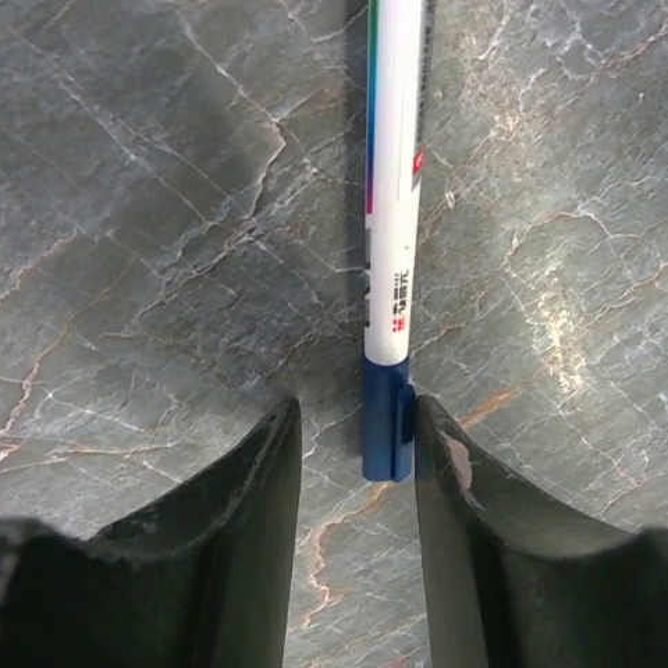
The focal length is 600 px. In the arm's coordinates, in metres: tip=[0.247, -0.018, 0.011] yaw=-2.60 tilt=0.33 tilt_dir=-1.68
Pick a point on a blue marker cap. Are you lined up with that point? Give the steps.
Blue marker cap: at (390, 395)
Spot straight below the gripper: (354, 406)
Error right in the picture ≈ 0.008 m
Error up in the picture ≈ 0.004 m
Picture right, in the arm's axes = (cos(yaw), sin(yaw)) = (cos(-2.60), sin(-2.60)) = (-0.857, -0.516)
Picture up, in the arm's axes = (-sin(yaw), cos(yaw)) = (0.516, -0.857)
Move = error right · picture right + error up · picture up = 0.008 · (-0.857, -0.516) + 0.004 · (0.516, -0.857) = (-0.005, -0.008) m
Goal = tip + move = (0.247, -0.018) + (-0.005, -0.008) = (0.242, -0.026) m
Distance to move = √((-0.005)² + (-0.008)²) = 0.009 m
Lined up (within 0.02 m)? 0.009 < 0.02, so yes
